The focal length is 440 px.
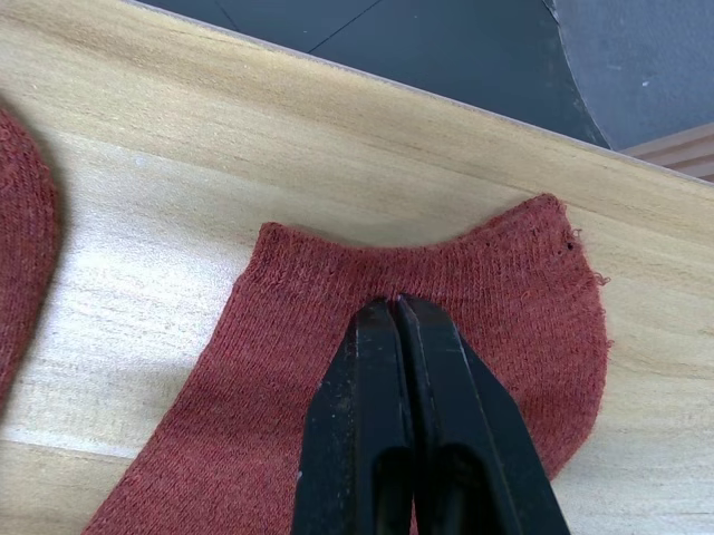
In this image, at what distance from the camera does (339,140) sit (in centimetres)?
10.8

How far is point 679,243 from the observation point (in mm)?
125

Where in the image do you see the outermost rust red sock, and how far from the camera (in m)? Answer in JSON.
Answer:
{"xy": [268, 373], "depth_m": 0.099}

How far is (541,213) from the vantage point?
4.35 inches

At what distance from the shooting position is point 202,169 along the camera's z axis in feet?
0.336

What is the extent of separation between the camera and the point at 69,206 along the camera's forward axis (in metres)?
0.096

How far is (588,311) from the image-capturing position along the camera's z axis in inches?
4.47

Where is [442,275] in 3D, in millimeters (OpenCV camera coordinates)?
(20, 3, 103)

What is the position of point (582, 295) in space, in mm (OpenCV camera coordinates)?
(59, 8, 113)

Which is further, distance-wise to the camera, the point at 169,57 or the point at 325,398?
the point at 169,57

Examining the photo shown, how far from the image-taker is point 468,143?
11.3 centimetres

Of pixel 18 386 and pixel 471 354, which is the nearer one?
pixel 471 354

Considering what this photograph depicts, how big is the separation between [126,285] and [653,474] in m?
0.153

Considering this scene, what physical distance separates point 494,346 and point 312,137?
6.7 cm

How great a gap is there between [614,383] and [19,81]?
164 millimetres

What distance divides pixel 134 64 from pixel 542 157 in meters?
0.103

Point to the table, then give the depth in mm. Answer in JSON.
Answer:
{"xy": [169, 145], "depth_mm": 101}

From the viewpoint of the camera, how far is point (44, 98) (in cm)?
9.4
